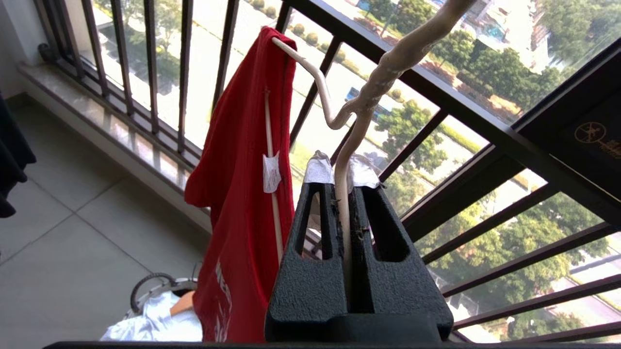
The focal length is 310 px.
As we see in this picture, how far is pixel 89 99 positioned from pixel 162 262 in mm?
597

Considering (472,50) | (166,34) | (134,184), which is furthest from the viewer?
(134,184)

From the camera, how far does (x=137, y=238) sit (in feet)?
3.481

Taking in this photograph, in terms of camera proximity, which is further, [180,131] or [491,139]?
[180,131]

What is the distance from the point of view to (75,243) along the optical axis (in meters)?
1.008

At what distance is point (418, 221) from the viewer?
2.245ft

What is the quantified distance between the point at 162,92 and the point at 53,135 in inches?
22.43

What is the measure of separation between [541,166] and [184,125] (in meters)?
0.845

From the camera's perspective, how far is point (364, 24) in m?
0.512

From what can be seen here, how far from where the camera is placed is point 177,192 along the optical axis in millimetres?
984

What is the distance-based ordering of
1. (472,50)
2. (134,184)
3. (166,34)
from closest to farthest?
(472,50) < (166,34) < (134,184)

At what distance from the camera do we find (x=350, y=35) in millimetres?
515

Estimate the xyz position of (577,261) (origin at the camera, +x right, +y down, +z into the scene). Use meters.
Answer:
(0.475, 0.152, 0.573)

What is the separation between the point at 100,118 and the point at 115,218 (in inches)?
13.17

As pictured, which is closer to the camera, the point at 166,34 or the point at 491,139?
the point at 491,139

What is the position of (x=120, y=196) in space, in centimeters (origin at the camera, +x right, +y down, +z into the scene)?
(-66.9, 6.8, 110.9)

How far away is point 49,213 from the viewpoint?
1.030m

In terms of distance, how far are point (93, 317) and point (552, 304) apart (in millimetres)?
1173

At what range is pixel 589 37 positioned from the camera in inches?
15.98

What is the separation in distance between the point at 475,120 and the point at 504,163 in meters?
0.099

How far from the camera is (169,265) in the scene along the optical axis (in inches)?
41.25

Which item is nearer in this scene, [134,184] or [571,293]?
[571,293]

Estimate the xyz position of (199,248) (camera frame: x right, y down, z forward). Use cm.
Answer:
(-38.8, 24.8, 110.0)
